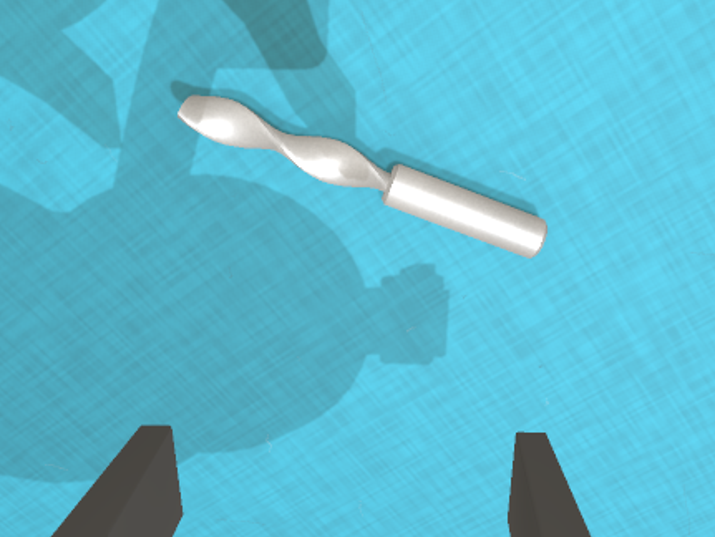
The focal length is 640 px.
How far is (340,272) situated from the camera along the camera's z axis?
0.629 ft

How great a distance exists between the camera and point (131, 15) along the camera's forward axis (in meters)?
0.17

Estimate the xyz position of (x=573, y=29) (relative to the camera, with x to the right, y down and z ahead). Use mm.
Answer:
(54, -61, 156)

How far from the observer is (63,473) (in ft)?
0.77

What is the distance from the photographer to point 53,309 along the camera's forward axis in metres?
0.21

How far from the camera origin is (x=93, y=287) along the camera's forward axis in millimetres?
203

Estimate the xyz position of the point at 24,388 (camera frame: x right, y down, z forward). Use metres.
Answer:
(-0.107, 0.039, 0.222)

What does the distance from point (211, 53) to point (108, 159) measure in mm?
43

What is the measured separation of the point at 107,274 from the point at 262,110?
0.232 ft

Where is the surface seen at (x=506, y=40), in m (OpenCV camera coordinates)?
(0.038, -0.058, 0.160)

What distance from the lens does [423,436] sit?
0.21 m

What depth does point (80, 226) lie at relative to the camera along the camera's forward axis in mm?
195

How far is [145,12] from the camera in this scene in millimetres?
168

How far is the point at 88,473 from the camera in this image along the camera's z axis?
0.23 meters
